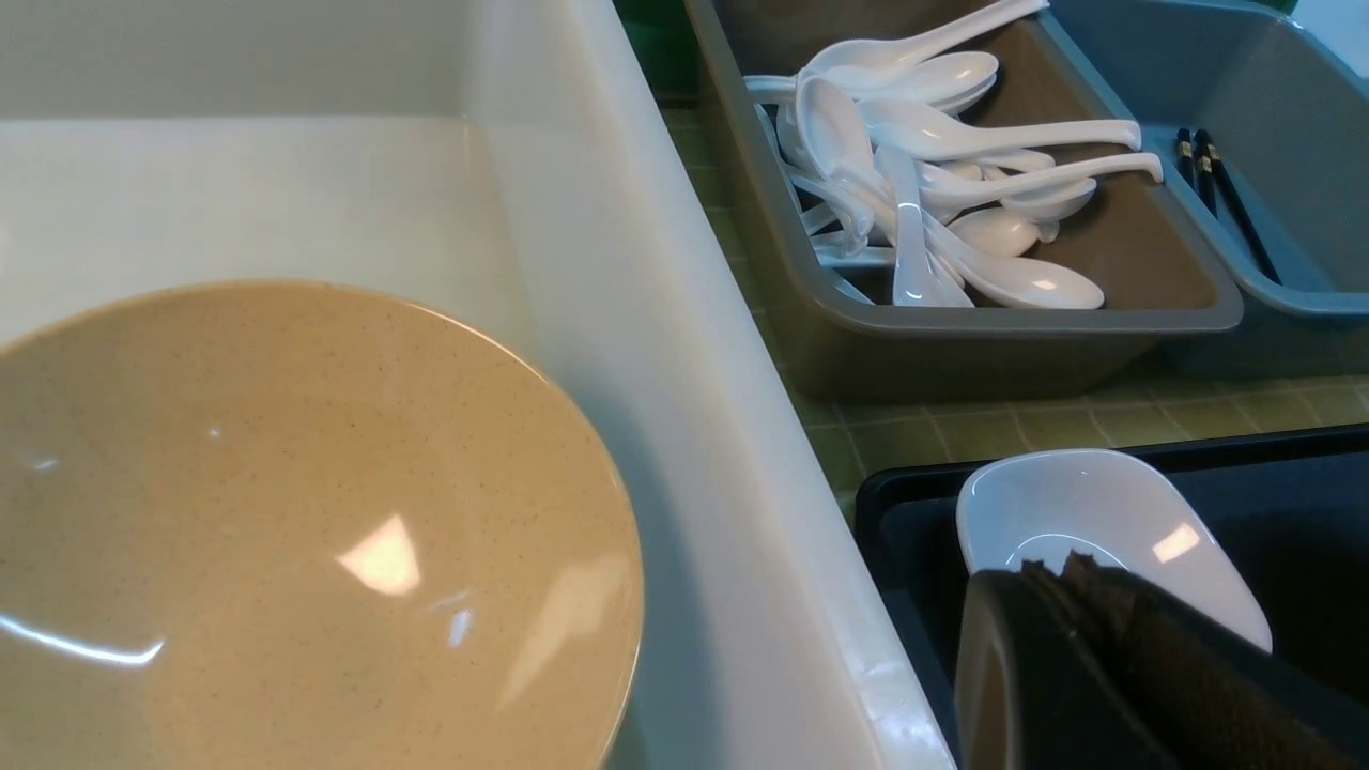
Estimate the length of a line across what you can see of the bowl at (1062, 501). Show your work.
True span ≈ 12.5 cm
Edge pixels: (961, 490), (1230, 561)
Span in pixels = √((1230 − 961)² + (561 − 490)²) = 278 px
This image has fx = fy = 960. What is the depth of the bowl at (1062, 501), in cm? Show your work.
Distance from the camera = focal length × true span / span in pixels = 960 × 12.5 / 278 = 43.2 cm
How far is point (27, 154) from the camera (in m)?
0.489
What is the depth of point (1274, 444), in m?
0.515
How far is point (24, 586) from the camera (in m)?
0.291
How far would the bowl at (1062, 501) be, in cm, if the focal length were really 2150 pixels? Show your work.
Distance from the camera = focal length × true span / span in pixels = 2150 × 12.5 / 278 = 96.7 cm
